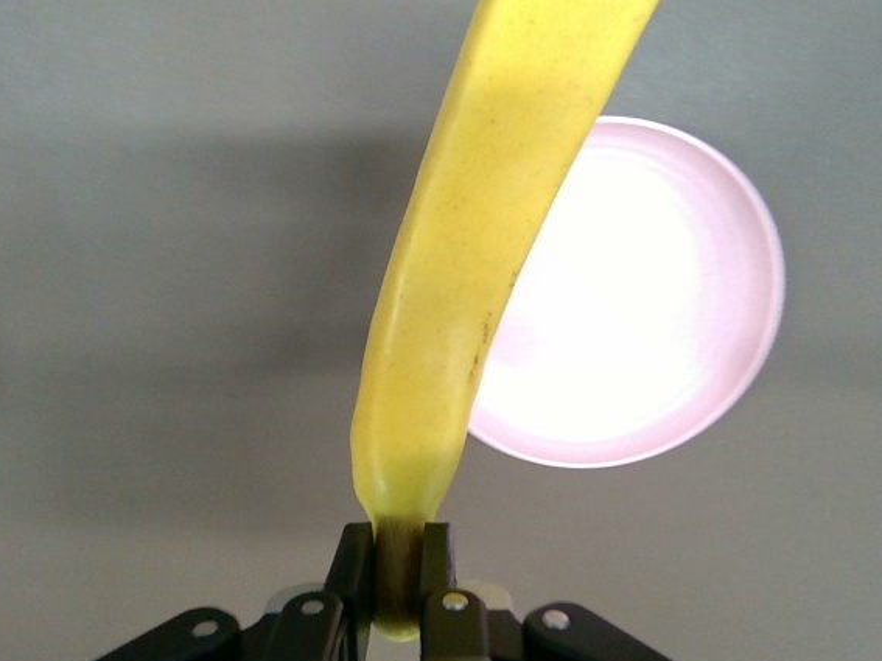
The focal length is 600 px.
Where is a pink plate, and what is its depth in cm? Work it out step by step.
Location: (669, 319)
Opposite edges: (570, 466), (721, 154)
Apparent size = sqrt((721 - 570)^2 + (466 - 154)^2) = 347 px
True size ≈ 18.9 cm
Depth = focal length * true size / apparent size = 600 * 18.9 / 347 = 32.7 cm
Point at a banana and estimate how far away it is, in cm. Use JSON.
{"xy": [511, 196], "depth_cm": 13.5}
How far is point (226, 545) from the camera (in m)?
0.43
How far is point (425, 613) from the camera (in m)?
0.11
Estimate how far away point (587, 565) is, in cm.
41.4
